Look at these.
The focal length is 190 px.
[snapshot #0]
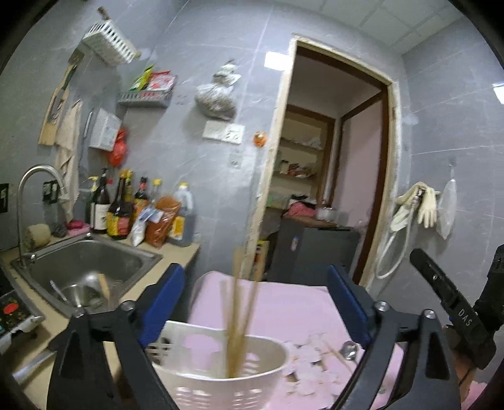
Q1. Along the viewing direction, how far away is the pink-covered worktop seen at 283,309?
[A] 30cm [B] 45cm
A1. B

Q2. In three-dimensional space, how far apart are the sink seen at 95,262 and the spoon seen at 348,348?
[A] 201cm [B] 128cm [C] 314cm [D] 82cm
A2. D

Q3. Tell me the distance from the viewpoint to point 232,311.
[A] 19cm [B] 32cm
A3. A

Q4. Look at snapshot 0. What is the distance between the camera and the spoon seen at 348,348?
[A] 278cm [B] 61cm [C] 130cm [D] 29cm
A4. D

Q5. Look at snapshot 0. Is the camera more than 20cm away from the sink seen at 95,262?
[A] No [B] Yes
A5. B

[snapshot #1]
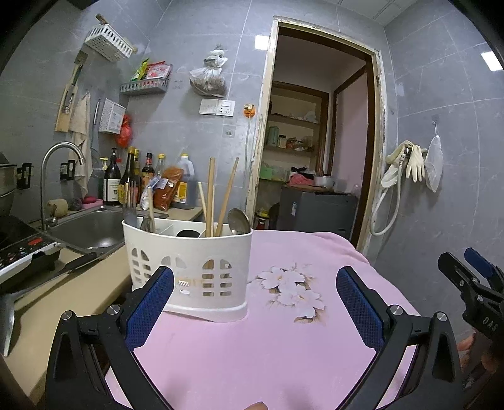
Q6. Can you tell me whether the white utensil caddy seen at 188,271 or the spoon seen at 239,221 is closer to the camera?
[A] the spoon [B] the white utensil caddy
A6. B

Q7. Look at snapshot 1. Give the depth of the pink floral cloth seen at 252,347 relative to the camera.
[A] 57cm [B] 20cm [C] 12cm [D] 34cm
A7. B

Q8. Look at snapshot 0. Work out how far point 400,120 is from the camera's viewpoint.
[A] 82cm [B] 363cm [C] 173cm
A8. A

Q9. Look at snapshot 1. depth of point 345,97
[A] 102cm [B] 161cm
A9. B

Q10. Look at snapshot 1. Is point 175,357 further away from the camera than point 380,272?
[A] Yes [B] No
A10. B

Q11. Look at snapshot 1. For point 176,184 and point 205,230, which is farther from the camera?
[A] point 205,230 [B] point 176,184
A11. B

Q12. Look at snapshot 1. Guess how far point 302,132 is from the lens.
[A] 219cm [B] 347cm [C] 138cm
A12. A

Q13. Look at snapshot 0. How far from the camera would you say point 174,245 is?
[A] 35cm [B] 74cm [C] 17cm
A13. B

